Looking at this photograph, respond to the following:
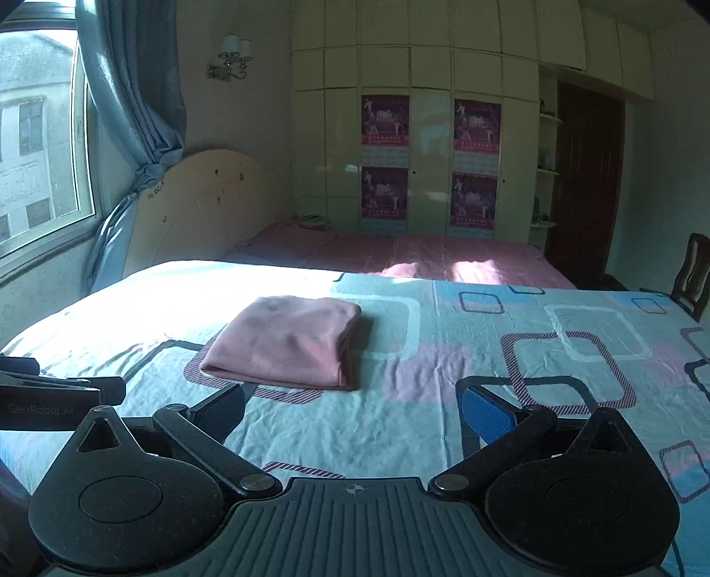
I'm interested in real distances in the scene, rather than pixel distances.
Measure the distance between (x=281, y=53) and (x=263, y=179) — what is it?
1.15 metres

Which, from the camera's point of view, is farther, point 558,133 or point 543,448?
point 558,133

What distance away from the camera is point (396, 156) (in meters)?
2.52

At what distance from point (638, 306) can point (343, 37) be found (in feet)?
9.13

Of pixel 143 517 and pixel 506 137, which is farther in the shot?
pixel 506 137

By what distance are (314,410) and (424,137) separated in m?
2.54

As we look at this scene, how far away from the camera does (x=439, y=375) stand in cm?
51.9

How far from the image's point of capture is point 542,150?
2.52 m

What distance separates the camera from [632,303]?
28.76 inches

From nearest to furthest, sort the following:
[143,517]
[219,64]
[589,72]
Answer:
[143,517] < [219,64] < [589,72]

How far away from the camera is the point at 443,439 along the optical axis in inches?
15.55

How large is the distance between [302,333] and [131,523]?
20.80 inches

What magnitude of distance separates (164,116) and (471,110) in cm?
223.1

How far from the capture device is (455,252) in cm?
189.7

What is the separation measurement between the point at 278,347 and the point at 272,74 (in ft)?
7.93

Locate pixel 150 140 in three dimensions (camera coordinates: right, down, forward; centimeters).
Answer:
(-81.8, -66.3, 101.9)

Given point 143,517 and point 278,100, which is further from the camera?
point 278,100

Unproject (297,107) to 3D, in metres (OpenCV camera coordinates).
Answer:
(-0.491, -1.691, 2.444)

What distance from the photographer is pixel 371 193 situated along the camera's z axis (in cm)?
269.8

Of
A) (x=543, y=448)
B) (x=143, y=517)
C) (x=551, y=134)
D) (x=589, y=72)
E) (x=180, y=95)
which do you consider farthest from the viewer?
(x=551, y=134)

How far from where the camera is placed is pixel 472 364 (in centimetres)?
54.7

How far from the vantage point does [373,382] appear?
50.7 centimetres

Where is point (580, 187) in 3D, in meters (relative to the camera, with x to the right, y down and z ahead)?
(2.290, -1.202, 2.661)
